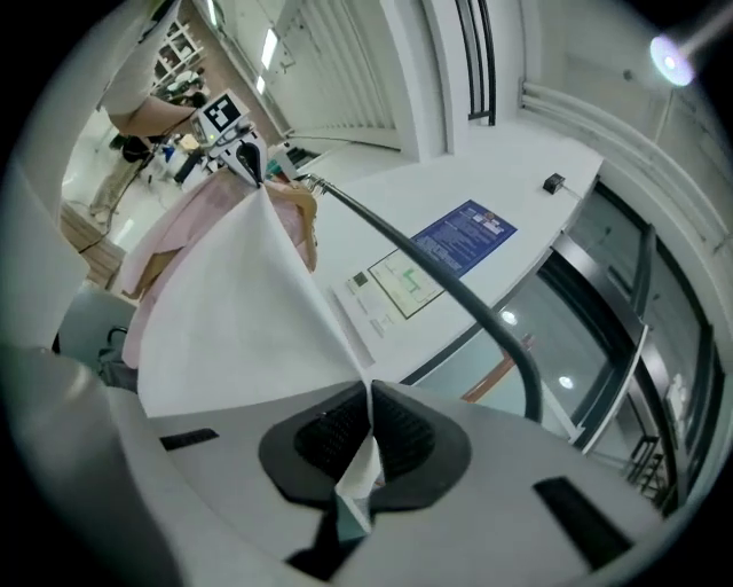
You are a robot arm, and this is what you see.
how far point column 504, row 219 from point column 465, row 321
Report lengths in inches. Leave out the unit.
23.2

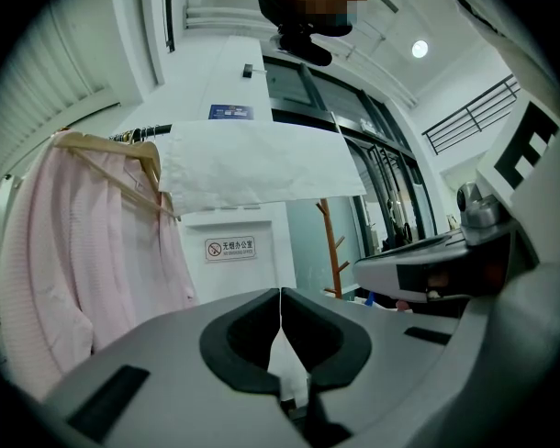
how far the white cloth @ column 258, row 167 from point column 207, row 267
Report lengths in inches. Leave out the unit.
23.1

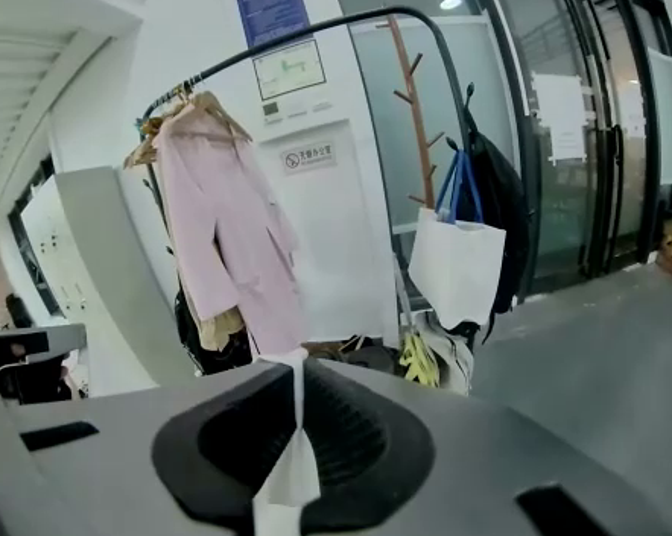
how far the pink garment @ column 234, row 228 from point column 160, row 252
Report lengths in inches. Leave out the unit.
59.5

